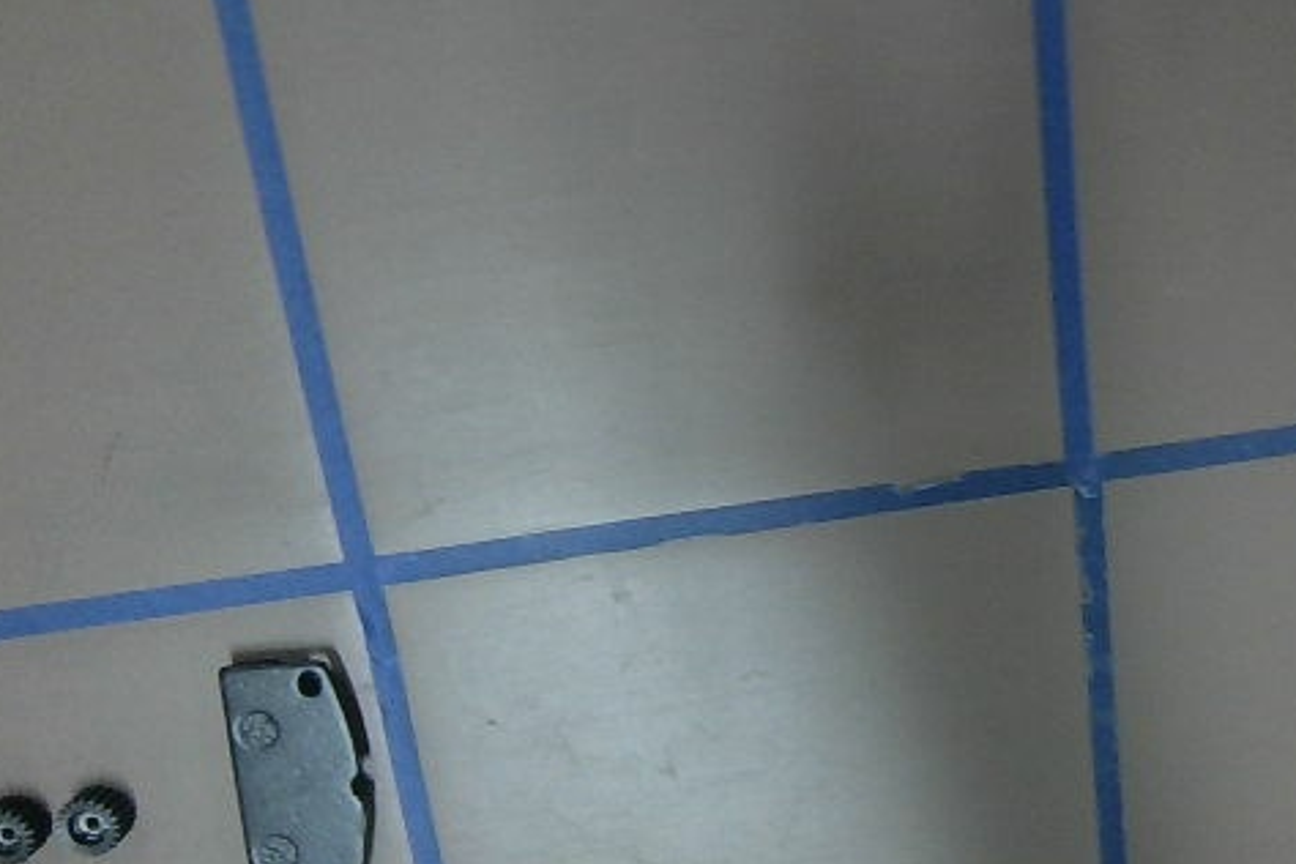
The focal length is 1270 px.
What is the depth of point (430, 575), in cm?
42.0
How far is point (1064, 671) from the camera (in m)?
0.44
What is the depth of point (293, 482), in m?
0.41
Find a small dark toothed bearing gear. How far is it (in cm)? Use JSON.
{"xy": [97, 816], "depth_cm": 42.6}
